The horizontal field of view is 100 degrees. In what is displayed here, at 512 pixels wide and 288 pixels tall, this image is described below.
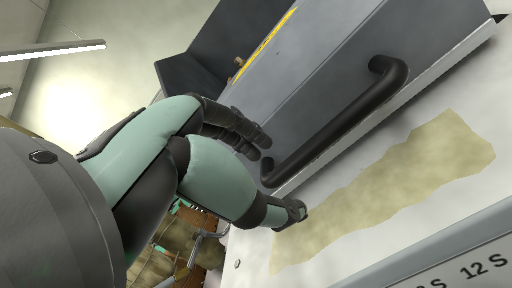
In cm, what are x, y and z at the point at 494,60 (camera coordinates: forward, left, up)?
(16.9, -18.6, 6.5)

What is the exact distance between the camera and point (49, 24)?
2129mm

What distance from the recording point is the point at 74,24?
2.121m

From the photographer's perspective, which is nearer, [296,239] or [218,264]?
[296,239]

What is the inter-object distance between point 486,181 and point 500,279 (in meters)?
0.056

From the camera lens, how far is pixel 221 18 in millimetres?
682

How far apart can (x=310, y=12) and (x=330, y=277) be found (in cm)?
23.6

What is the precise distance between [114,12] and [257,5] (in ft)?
6.921

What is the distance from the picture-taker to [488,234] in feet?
0.392

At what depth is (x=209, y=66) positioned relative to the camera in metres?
0.753

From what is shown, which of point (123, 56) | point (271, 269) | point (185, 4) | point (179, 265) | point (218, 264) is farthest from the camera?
point (123, 56)

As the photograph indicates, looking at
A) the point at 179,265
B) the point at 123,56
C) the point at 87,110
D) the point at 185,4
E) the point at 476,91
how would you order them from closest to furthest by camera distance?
the point at 476,91 < the point at 179,265 < the point at 185,4 < the point at 123,56 < the point at 87,110

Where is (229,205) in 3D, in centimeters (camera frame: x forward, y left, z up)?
(8.4, 1.0, -2.4)

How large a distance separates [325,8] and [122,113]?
112.98 inches

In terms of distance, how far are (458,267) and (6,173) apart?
19.6cm

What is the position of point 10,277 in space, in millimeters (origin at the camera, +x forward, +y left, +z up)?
(28, 31, -17)

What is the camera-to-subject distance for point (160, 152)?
0.069 metres

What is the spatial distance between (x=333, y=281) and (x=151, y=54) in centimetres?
256.7

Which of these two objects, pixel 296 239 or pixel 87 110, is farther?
pixel 87 110

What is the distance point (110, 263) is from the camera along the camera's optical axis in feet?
0.137

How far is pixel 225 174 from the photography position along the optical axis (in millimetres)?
80

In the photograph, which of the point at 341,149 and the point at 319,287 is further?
the point at 341,149

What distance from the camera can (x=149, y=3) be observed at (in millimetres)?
2014
